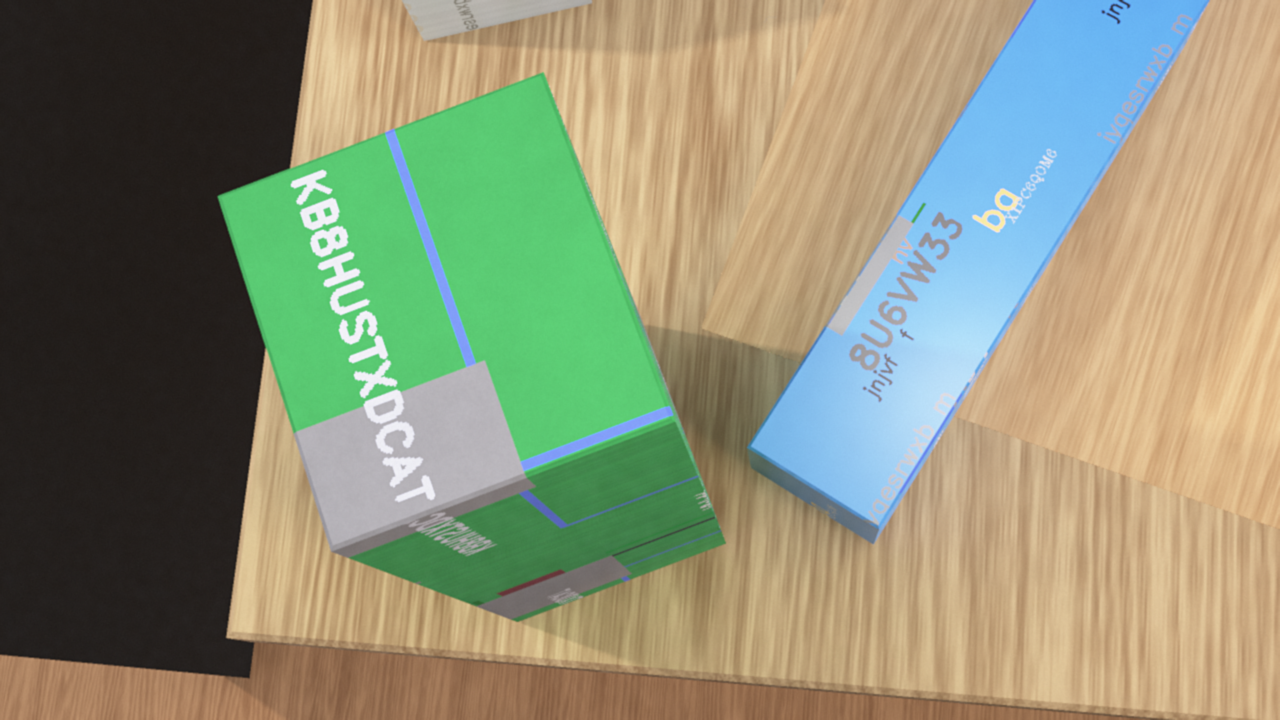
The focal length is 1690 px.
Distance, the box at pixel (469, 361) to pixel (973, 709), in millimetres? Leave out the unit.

936

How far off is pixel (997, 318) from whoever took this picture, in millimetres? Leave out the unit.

463

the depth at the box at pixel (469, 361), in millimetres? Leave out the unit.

305

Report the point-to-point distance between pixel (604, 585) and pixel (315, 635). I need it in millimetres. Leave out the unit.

89

